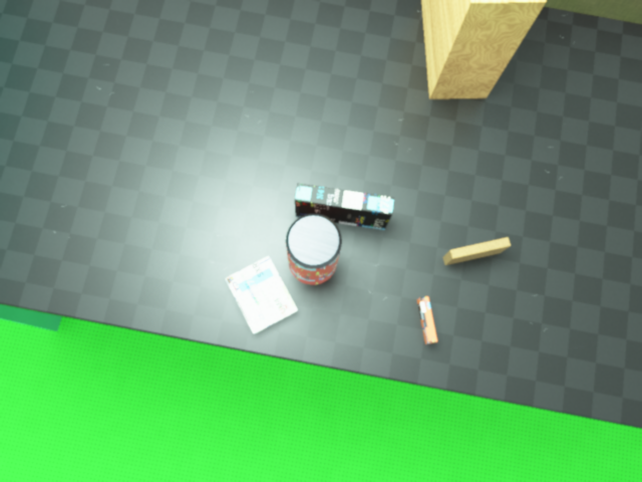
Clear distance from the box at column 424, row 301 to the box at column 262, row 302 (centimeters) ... 16.0
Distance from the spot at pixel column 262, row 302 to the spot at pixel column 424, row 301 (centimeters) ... 21.3
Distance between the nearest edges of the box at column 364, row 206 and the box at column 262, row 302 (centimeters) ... 6.7
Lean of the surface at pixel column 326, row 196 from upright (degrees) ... 90
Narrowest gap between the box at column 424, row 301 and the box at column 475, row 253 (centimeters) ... 5.4
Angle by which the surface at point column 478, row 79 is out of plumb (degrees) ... 0
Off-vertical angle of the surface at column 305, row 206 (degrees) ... 1
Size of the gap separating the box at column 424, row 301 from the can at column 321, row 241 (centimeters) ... 11.6
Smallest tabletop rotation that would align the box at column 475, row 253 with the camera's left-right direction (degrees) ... 13
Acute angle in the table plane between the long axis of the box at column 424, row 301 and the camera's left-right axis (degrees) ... 81
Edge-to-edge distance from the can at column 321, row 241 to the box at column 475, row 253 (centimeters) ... 14.4
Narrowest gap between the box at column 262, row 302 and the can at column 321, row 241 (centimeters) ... 1.7
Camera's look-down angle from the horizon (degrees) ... 76
